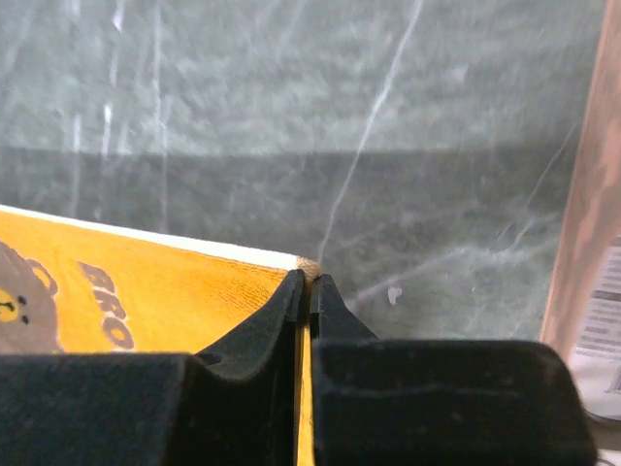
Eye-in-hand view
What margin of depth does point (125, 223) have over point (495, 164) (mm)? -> 133 mm
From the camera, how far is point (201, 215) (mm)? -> 298 mm
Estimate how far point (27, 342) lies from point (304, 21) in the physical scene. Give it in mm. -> 364 mm
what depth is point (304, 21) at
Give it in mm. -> 257 mm
